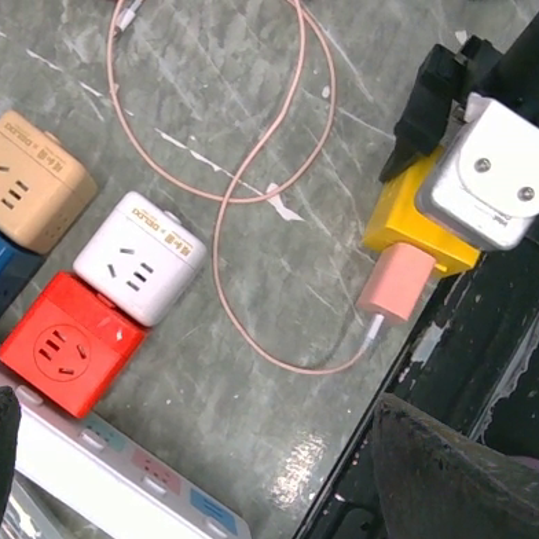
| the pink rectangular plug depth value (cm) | 35.4 |
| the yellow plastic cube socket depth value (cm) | 34.6 |
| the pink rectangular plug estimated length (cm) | 4.6 |
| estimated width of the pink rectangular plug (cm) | 3.1 |
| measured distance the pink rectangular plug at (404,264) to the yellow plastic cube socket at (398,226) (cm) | 2.4 |
